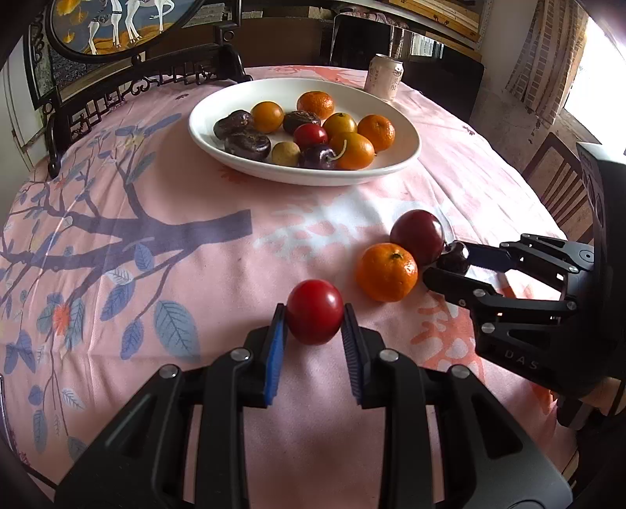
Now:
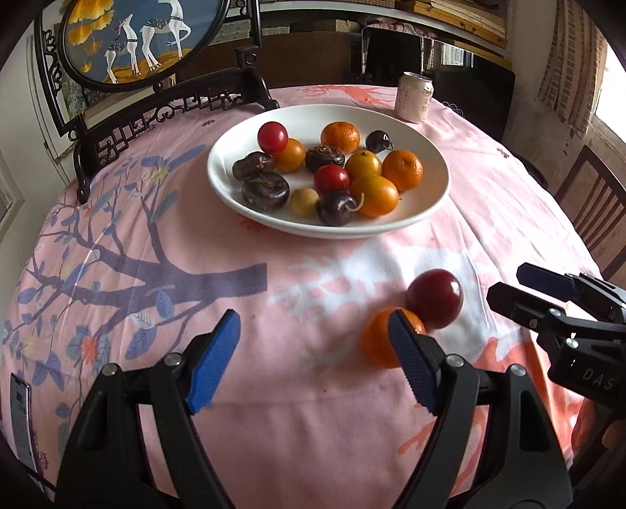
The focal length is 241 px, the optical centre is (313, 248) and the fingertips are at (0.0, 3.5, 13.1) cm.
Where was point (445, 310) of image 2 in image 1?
[429, 245]
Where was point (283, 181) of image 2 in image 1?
[265, 137]
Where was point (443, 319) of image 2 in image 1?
[428, 253]
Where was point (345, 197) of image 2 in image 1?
[326, 148]
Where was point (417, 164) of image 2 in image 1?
[390, 127]
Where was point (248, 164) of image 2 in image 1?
[231, 121]
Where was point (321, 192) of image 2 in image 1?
[301, 147]
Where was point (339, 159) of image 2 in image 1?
[316, 122]
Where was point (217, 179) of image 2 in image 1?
[199, 135]
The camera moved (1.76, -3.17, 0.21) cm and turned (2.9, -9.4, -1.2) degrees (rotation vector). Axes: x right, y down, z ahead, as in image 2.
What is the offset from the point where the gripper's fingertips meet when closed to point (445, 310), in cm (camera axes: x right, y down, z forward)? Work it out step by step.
In image 1: (429, 245)
Lens distortion: too large to triangulate
Estimated depth ≈ 13.0 cm
Right of the camera ≈ 8.2 cm
Down from the camera ≈ 3.9 cm
From the fingertips = (right, down, depth) - fingertips = (8.2, 3.9, 13.0) - (0.0, 3.5, 13.1) = (8.2, 0.4, -0.1) cm
Is that point where the fingertips would close? no
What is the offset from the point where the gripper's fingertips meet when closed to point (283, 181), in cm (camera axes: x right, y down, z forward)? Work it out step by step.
In image 1: (265, 137)
Lens distortion: too large to triangulate
Estimated depth ≈ 20.2 cm
Right of the camera ≈ -2.5 cm
Down from the camera ≈ -5.8 cm
From the fingertips = (right, down, depth) - fingertips = (-2.5, -5.8, 20.2) - (0.0, 3.5, 13.1) = (-2.5, -9.3, 7.1) cm
Is that point where the fingertips would close? no
